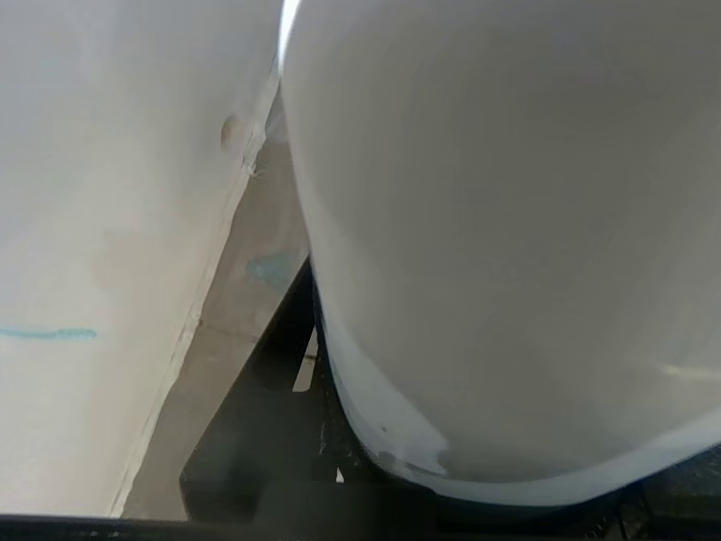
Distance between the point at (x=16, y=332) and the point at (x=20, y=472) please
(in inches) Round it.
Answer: 2 inches.
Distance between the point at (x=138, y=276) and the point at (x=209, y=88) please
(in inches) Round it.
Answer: 3 inches.
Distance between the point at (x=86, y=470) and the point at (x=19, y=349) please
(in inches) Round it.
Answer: 3 inches.
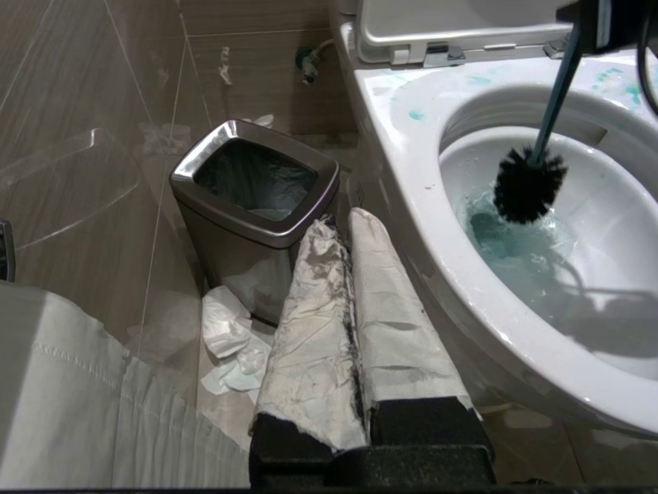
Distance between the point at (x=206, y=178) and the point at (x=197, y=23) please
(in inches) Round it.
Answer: 16 inches.
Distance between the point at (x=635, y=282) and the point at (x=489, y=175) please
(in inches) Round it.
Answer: 9 inches.
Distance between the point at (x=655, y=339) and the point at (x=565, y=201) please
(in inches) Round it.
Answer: 9 inches.
